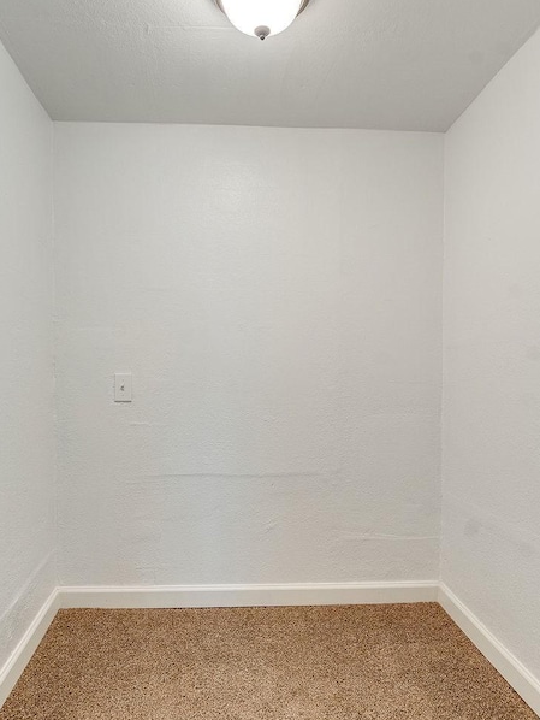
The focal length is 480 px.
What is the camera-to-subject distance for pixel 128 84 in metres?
1.94

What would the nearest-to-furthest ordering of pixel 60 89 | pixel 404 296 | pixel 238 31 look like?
pixel 238 31 → pixel 60 89 → pixel 404 296

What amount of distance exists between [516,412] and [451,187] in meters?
1.15

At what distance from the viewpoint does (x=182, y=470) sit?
2.34 metres

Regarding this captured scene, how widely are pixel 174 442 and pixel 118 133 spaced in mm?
1508

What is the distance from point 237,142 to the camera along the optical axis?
2313mm

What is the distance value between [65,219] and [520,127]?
1.97 m

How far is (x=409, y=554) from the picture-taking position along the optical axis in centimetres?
243

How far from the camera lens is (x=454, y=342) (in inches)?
90.7

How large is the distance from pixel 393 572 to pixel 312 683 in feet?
2.59

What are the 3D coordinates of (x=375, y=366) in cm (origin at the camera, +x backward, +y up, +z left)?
(-240, -3, -52)

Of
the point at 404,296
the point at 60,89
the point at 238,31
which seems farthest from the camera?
the point at 404,296

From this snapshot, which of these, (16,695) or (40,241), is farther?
(40,241)

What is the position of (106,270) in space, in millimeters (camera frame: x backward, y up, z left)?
(-2285, 432, 788)

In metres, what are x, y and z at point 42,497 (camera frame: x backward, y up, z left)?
(-2.11, -0.61, 1.00)

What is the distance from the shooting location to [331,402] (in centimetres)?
239

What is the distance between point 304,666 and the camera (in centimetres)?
191

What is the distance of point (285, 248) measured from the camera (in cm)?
235

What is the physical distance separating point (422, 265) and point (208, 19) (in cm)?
144

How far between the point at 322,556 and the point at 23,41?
8.21 ft

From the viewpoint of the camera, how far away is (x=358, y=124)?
2.31 meters

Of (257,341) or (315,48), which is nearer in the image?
(315,48)

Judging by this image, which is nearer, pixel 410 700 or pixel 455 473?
pixel 410 700
